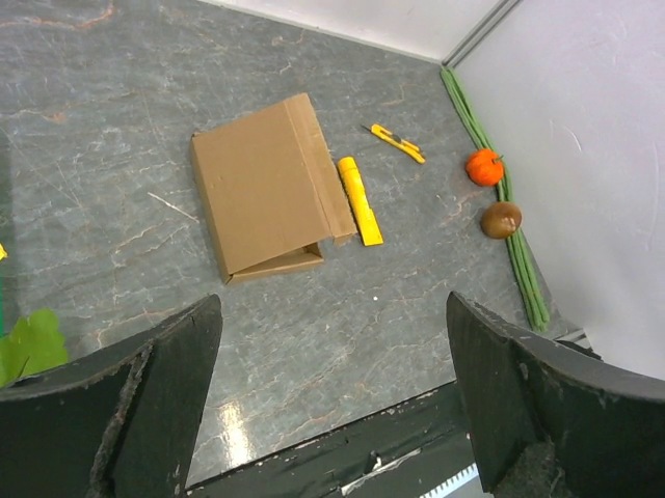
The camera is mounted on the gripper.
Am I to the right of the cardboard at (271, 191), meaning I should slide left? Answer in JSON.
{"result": true}
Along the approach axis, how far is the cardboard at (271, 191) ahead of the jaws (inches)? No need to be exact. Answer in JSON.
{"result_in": 11}
